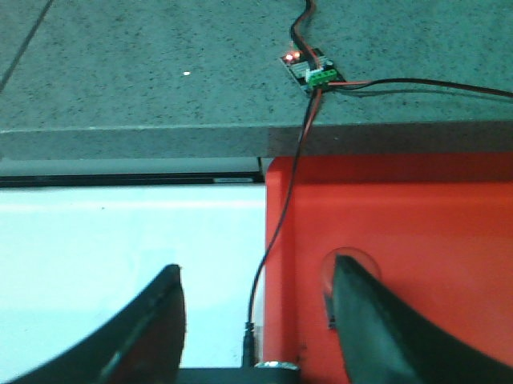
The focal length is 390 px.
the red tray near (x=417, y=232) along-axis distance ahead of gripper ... 20 cm
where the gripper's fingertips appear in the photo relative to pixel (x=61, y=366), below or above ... Above
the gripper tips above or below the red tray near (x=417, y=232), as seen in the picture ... Below
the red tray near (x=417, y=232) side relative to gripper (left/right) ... Right
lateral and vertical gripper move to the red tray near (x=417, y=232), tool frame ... Right by 13 cm / down by 9 cm
